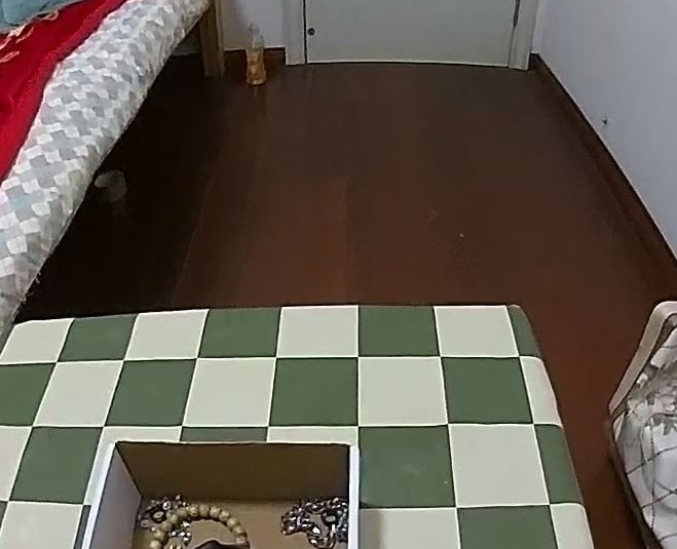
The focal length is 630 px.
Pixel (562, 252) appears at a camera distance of 4.6 feet.
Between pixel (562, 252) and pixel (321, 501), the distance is 3.7 feet.
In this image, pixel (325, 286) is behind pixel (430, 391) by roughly 2.6 feet.
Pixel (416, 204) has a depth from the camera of 5.1 feet.
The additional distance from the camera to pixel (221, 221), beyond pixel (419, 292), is 0.7 feet.
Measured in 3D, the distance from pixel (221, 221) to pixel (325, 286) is 1.2 feet.
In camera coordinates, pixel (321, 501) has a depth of 1.5 feet.
